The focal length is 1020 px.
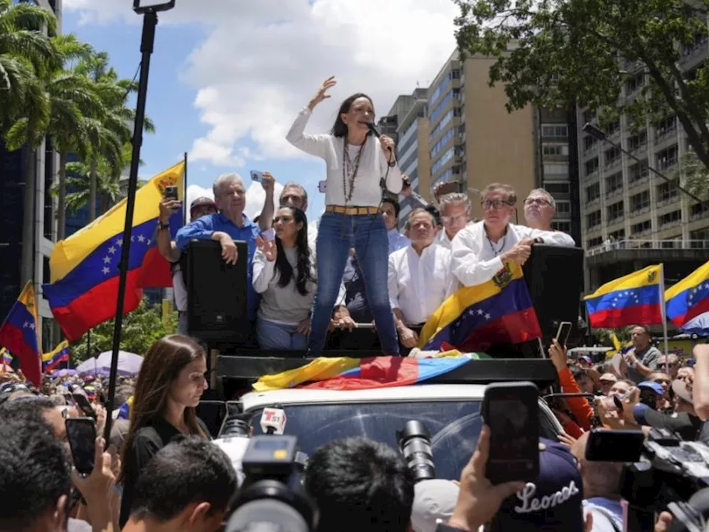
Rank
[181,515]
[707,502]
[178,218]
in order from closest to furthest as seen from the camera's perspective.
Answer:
[707,502] → [181,515] → [178,218]

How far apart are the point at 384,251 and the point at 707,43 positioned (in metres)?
56.6

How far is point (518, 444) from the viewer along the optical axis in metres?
2.15

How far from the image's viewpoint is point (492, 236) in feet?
20.8

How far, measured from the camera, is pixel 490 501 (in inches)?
85.8

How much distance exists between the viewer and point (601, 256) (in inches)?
2837

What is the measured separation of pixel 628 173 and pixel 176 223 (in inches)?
2688

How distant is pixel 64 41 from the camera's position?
3887cm

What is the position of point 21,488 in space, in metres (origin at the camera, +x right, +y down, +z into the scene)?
(-0.78, 0.52, 2.36)

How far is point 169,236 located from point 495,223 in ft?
6.96

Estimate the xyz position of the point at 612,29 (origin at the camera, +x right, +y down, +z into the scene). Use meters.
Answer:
(5.02, -4.59, 19.92)

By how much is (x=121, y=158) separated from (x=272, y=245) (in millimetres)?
45838

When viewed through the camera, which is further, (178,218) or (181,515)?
(178,218)

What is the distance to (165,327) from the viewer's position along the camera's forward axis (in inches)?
1790

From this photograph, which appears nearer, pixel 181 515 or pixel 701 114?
pixel 181 515

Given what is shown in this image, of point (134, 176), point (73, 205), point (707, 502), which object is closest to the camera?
point (707, 502)

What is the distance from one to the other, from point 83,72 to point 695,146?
32441 mm

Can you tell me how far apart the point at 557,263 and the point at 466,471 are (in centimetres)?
392

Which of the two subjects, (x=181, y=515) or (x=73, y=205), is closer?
(x=181, y=515)

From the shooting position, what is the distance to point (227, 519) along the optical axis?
1.86m

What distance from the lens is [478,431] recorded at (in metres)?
4.56

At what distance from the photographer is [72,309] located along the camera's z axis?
9804mm

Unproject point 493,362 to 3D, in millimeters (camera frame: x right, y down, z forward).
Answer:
(728, 504, 5345)
